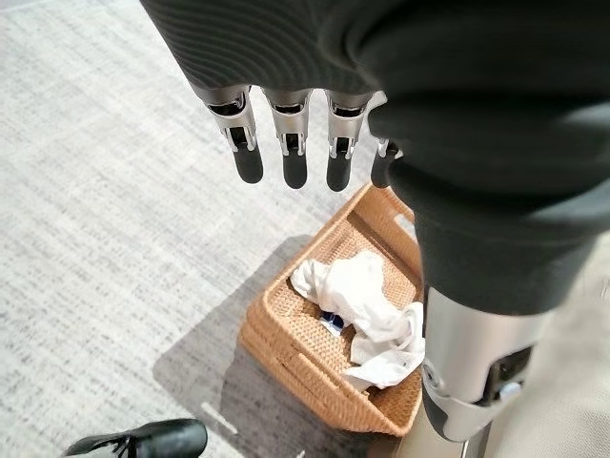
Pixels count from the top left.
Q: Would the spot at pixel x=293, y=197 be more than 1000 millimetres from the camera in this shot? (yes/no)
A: No
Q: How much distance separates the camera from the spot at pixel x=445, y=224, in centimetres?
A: 5.4 centimetres
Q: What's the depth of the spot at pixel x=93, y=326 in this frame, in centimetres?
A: 49.4 centimetres
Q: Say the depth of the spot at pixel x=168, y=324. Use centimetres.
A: 53.6 centimetres
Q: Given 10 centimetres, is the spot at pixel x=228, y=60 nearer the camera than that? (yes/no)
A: Yes
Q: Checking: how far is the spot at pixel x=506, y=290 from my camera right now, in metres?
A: 0.055 metres
